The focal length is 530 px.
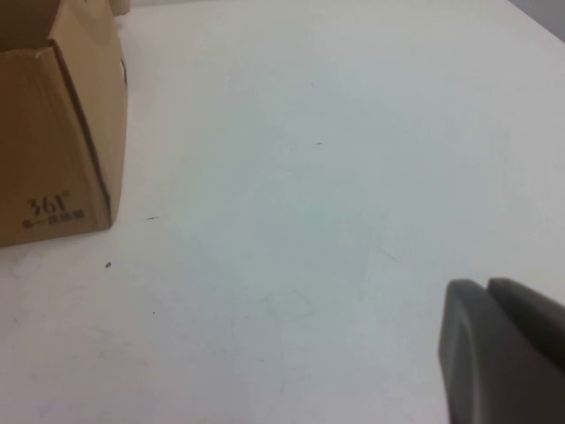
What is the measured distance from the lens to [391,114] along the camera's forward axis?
17.72 inches

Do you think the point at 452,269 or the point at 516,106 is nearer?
the point at 452,269

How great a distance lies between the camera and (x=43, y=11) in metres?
0.455

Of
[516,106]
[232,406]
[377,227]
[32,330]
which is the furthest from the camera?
[516,106]

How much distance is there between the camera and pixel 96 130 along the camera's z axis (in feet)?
1.063

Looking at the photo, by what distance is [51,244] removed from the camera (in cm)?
33.9

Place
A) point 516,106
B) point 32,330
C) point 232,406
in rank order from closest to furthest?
point 232,406, point 32,330, point 516,106

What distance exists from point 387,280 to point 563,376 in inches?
8.86

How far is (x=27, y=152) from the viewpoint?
30.4 cm

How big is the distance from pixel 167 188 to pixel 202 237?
6.2 centimetres

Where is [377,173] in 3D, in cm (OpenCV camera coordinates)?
(6.8, -2.7, 38.4)

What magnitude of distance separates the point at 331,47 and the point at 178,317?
374mm

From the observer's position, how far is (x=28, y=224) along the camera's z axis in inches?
13.17

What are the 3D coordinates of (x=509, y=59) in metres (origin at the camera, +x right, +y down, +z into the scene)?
(0.217, -0.146, 0.521)

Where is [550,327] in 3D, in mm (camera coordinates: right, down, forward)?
(47, 20, 94)

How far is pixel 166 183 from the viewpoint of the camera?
386 mm

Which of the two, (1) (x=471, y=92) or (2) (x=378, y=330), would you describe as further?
(1) (x=471, y=92)

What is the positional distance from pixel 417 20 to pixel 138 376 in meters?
0.512

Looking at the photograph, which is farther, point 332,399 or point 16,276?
point 16,276

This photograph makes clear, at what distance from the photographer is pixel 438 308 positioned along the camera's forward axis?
28.7cm

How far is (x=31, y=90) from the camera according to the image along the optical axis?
284 millimetres

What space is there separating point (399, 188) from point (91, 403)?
0.765 ft

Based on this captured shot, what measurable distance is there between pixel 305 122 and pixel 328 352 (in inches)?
9.03
